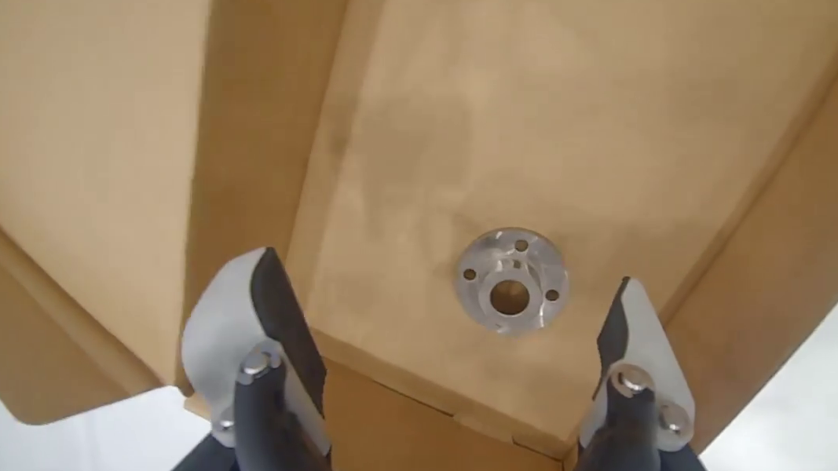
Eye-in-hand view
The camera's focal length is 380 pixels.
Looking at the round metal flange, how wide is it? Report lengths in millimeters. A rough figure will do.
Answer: 55 mm
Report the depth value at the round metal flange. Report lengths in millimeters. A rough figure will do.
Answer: 196 mm
